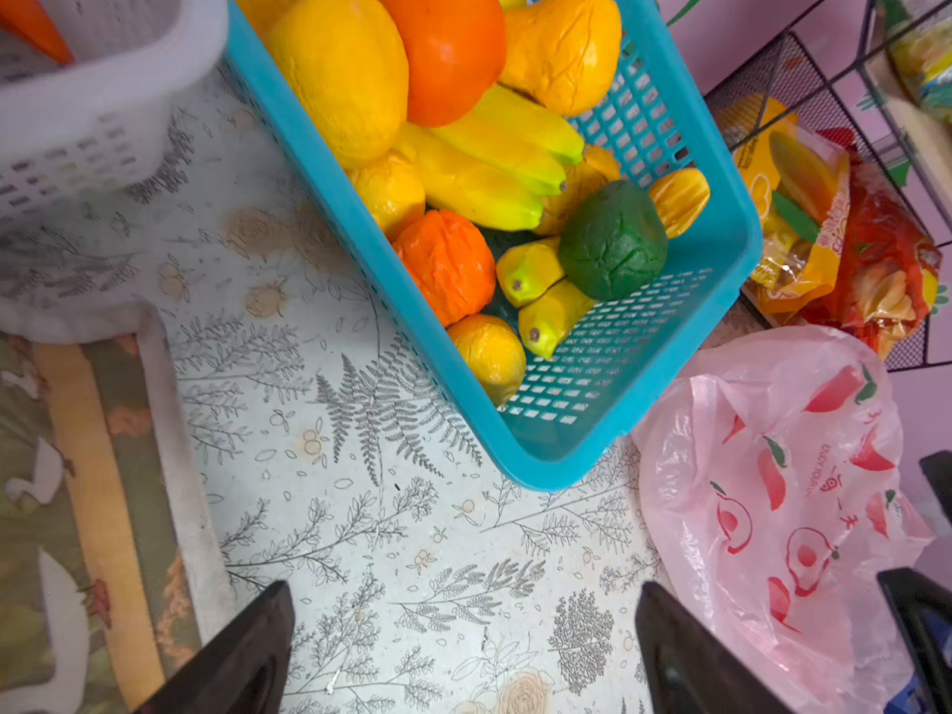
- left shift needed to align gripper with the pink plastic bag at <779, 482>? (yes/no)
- no
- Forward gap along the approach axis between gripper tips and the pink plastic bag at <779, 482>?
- roughly 22.5 cm
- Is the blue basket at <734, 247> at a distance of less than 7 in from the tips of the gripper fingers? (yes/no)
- no
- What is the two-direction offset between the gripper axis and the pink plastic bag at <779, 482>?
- 29.4 cm to the right, 16.5 cm down
